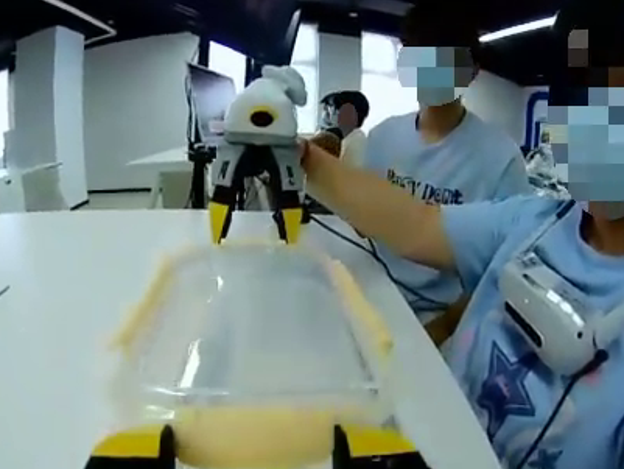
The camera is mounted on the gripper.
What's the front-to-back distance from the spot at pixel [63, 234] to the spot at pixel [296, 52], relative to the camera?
approximately 376.2 cm
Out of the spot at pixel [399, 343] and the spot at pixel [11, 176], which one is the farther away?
the spot at pixel [11, 176]
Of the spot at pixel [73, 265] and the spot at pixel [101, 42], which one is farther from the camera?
the spot at pixel [101, 42]
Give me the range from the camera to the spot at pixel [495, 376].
approximately 30.8 cm
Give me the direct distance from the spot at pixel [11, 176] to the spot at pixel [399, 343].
approximately 327.3 cm
